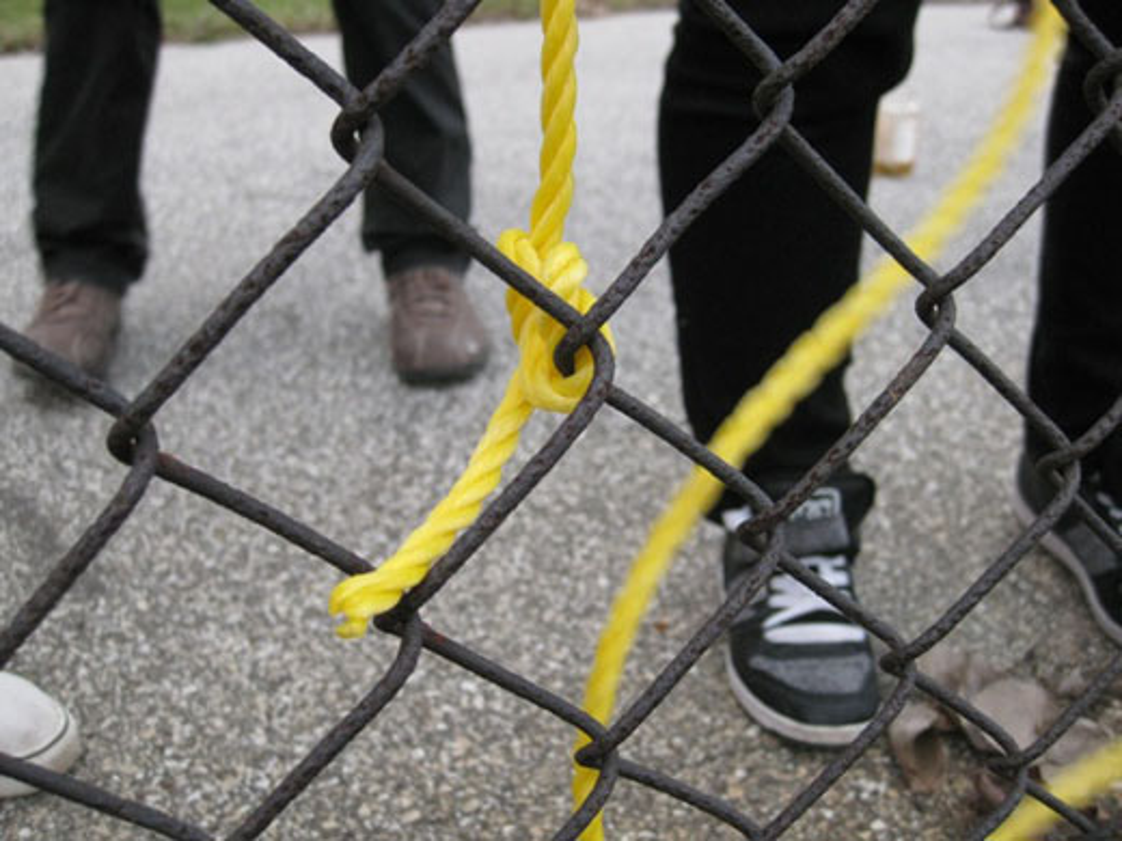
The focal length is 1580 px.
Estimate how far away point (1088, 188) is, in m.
1.127
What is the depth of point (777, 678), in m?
1.101
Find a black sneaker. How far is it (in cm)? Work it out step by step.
Pixel: (805, 628)
Opposite edges: (801, 742), (821, 488)
Apparent size = √((821 - 801)² + (742 - 488)²) = 255 px
Real size ≈ 18.0 cm
Distance = focal length × real size / apparent size = 1580 × 18.0 / 255 = 111.5 cm
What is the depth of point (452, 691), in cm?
113.0
